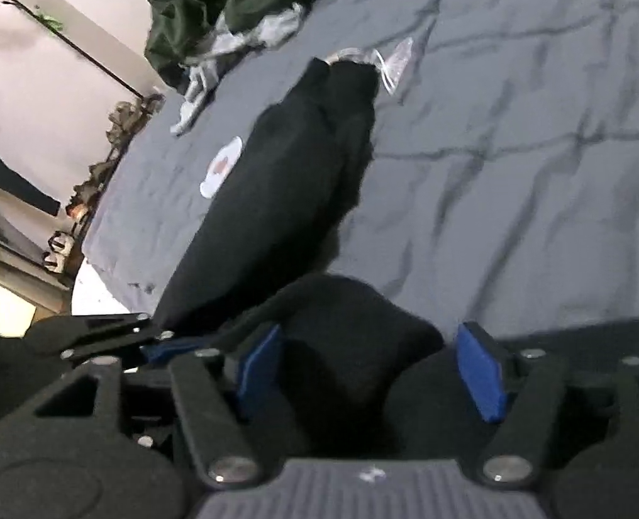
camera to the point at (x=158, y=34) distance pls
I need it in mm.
614 mm.

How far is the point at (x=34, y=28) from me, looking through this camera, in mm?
1898 mm.

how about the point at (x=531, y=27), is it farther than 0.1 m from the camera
Yes.

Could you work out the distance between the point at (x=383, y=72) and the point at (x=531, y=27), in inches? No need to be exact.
5 in.

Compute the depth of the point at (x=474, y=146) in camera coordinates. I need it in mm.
280 mm.

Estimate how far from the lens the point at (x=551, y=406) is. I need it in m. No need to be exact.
0.07 m.

